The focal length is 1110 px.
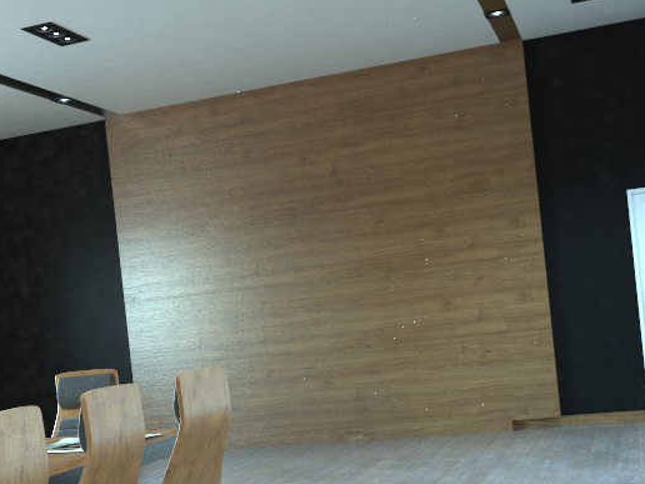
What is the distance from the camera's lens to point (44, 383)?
485 inches

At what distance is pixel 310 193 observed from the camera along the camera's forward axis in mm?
11473

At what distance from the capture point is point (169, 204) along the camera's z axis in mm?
11880

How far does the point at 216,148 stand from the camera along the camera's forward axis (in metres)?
11.8

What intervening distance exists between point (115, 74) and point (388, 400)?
164 inches

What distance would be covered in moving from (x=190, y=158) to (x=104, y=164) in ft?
3.51

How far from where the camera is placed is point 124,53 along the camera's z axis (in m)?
9.55

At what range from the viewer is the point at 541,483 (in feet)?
25.0

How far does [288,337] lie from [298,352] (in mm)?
188

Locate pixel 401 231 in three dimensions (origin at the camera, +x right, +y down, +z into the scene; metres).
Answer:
(0.78, -0.09, 11.21)

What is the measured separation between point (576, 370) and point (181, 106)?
486cm

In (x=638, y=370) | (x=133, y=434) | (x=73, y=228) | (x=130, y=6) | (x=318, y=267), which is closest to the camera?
(x=133, y=434)

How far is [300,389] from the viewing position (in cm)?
1142

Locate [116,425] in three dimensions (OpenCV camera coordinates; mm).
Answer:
(-668, 597, 3534)

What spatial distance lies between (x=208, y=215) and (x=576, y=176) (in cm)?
371

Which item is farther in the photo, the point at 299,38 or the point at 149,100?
the point at 149,100

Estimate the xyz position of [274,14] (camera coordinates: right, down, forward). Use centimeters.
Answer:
(-39, -180, 901)

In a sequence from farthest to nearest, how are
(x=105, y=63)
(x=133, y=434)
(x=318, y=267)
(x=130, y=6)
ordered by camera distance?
(x=318, y=267) > (x=105, y=63) > (x=130, y=6) > (x=133, y=434)

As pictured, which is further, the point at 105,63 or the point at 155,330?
the point at 155,330

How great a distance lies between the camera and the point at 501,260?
11.0 metres

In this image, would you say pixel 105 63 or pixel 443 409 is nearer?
pixel 105 63

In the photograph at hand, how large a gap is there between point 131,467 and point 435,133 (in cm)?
790

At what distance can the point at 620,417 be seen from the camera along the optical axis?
10.7m
